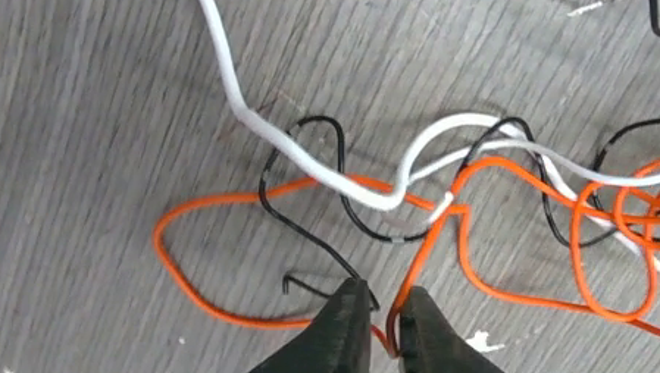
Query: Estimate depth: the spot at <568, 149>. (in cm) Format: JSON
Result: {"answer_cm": 15.9}
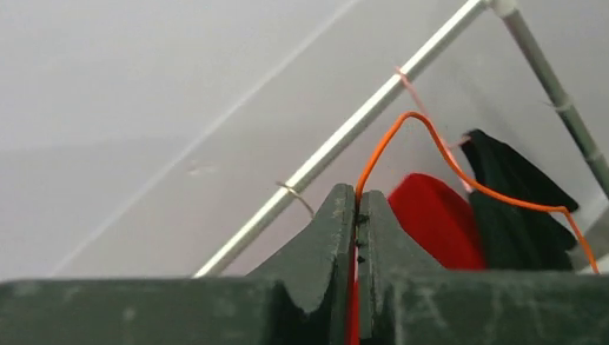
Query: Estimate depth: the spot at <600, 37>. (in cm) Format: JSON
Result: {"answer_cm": 81.7}
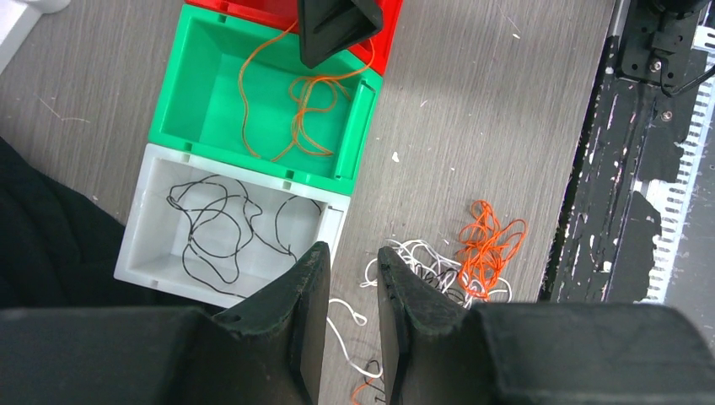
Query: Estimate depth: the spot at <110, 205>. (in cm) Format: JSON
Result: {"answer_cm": 38.3}
